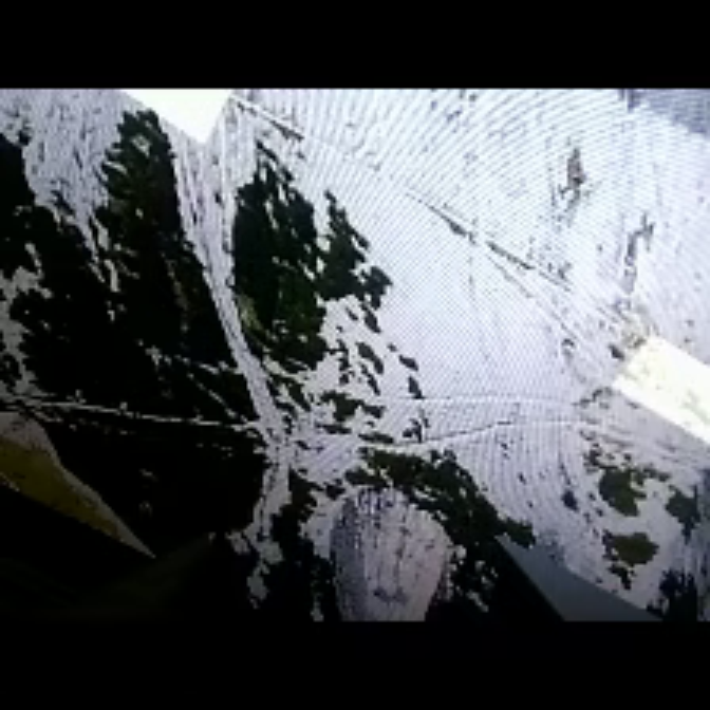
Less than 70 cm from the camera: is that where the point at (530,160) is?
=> yes
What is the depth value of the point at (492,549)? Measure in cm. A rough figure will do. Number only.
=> 40
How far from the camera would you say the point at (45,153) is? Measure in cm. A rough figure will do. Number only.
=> 33
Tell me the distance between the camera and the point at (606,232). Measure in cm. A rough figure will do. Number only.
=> 33
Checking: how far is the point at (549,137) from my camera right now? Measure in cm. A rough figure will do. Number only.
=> 31
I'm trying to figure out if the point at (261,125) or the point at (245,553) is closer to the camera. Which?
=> point at (261,125)
